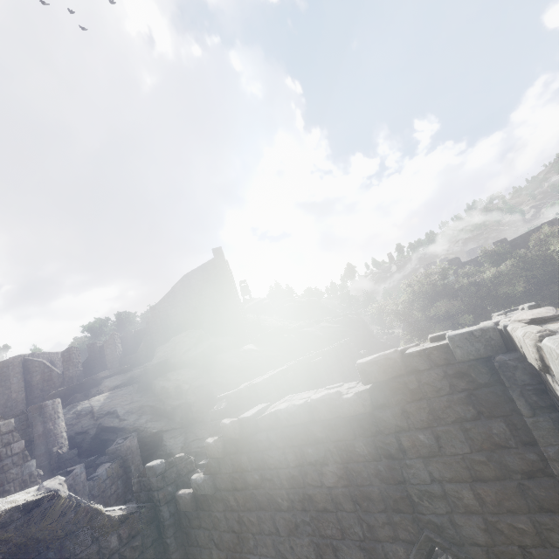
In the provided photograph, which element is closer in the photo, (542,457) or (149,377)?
(542,457)

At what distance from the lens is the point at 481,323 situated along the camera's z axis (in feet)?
14.7

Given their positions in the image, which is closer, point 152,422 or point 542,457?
point 542,457

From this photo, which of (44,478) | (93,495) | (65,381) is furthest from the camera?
(65,381)

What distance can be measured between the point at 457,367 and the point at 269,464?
14.2 feet

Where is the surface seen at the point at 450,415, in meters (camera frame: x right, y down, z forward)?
(2.64, 2.10, 4.32)

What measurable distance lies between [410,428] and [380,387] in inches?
29.7

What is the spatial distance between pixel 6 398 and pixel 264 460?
39350mm

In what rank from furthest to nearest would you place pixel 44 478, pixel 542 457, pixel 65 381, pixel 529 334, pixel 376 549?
pixel 65 381 → pixel 44 478 → pixel 376 549 → pixel 542 457 → pixel 529 334

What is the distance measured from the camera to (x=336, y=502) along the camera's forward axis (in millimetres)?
5254

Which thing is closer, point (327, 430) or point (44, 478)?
point (327, 430)

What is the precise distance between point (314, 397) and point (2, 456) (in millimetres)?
14239

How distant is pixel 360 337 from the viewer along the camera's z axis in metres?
35.2

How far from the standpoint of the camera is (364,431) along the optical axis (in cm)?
500

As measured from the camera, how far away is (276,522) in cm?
591

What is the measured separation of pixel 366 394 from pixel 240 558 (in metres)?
5.17

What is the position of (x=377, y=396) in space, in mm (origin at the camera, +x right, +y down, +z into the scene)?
(1722, 2059, 4898)

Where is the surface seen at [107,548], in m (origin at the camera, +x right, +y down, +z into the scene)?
(-3.94, 6.16, 6.41)

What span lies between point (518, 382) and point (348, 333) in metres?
31.1

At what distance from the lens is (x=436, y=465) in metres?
4.41

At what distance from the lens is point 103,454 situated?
2127 cm

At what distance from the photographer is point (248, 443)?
20.8ft

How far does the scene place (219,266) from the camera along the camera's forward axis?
35438 mm
